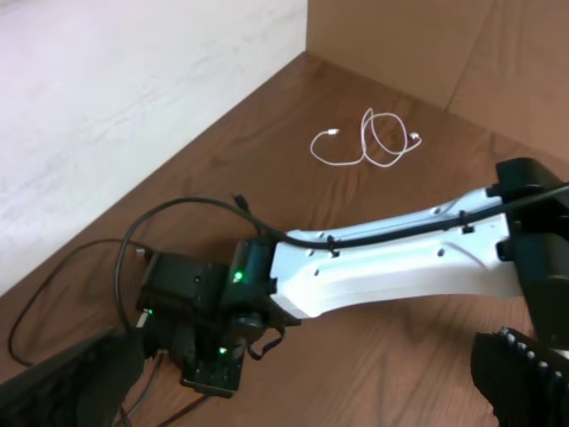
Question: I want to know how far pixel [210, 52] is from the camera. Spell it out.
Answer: Seven hundred forty-three millimetres

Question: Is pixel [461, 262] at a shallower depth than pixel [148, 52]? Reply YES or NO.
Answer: YES

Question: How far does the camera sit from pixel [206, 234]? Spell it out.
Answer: Six hundred eighty-nine millimetres

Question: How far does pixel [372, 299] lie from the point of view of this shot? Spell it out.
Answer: Three hundred two millimetres

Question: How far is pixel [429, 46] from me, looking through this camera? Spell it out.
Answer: Eight hundred forty-one millimetres

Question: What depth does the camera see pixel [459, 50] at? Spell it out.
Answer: Eight hundred eight millimetres

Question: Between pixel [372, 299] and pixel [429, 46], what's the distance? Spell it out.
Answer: Seven hundred forty-two millimetres

